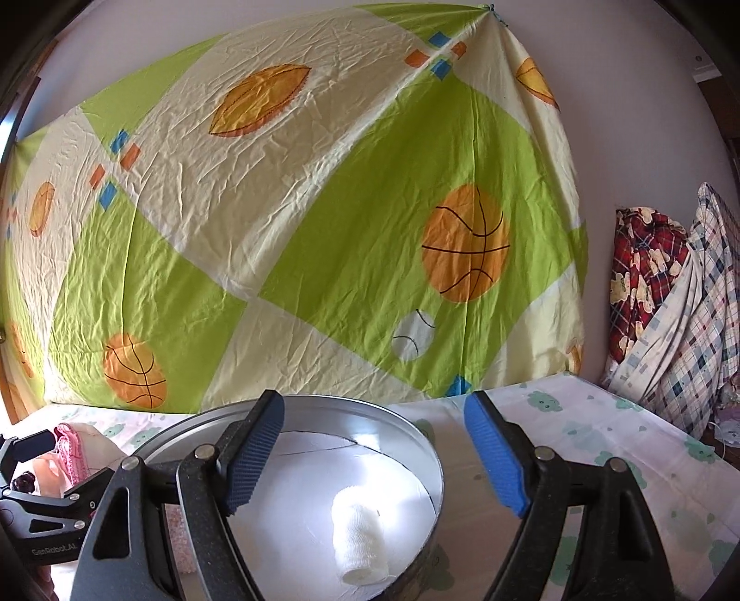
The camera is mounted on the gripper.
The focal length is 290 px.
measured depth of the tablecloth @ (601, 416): 261 mm
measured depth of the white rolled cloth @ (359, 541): 142 mm
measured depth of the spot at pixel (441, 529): 177 mm
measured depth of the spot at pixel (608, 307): 430 mm
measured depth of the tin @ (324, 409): 304 mm
